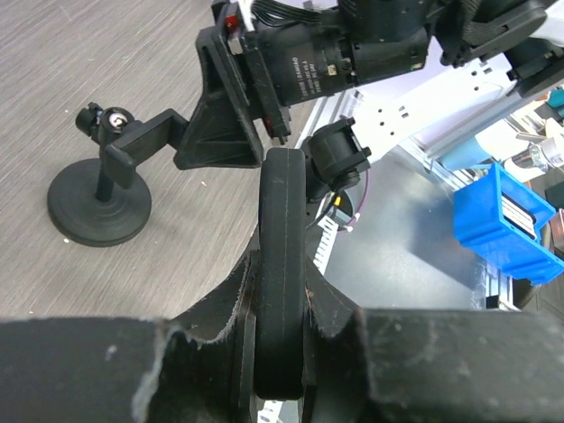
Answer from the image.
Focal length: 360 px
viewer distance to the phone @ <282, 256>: 9.5 cm
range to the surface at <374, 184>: 69.0 cm
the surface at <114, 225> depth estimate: 41.3 cm
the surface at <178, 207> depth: 47.6 cm
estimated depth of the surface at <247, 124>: 25.4 cm
